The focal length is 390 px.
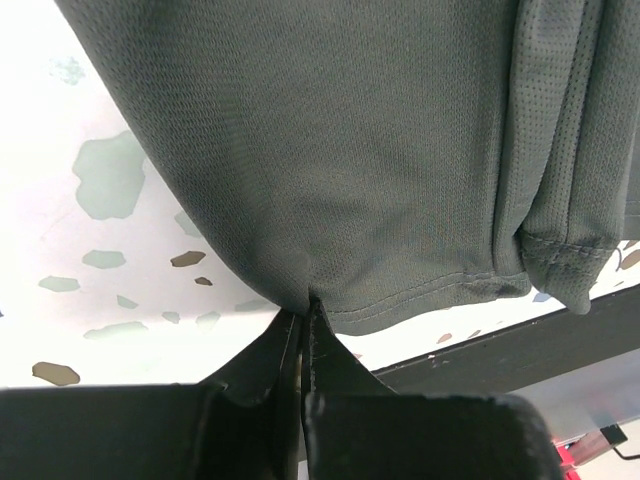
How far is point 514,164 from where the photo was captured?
0.338 feet

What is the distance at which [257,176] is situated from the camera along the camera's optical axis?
0.324 feet

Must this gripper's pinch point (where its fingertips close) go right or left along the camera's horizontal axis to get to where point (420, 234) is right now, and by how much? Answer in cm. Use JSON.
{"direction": "right", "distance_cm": 3.9}

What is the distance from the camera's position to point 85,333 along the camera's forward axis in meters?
0.13

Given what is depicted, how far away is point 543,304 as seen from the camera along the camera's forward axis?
21.7 centimetres

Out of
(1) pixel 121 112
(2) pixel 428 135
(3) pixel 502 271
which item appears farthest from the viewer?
(3) pixel 502 271

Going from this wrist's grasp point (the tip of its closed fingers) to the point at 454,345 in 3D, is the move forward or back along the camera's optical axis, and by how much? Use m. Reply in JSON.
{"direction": "forward", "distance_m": 0.077}

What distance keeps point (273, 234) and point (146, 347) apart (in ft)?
0.24

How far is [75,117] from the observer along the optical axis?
0.08 metres

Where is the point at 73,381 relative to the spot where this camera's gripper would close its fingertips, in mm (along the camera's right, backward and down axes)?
(-90, -1, 29)

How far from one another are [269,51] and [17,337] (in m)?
0.12

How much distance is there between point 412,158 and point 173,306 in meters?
0.09

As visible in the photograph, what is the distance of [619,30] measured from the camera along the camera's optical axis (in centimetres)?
7.9

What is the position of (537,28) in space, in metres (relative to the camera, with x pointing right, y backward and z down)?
(0.043, -0.078, -0.043)

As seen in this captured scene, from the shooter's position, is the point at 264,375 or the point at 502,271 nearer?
the point at 264,375

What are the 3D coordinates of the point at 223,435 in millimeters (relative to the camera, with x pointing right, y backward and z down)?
(-11, -40, 20)

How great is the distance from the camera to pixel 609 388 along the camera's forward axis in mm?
423

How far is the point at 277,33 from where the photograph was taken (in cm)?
7.6

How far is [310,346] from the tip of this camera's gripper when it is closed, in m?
0.05

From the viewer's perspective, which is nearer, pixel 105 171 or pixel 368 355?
pixel 105 171

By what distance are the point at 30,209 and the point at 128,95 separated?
4.3cm

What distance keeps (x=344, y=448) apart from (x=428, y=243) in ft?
0.35

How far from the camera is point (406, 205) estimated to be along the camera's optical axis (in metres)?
0.12

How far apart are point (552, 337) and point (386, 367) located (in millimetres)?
120

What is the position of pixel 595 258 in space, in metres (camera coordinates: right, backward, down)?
(0.078, -0.112, 0.004)

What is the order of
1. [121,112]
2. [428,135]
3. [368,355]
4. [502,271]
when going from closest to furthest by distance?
[121,112] < [428,135] < [502,271] < [368,355]

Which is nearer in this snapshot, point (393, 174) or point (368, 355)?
point (393, 174)
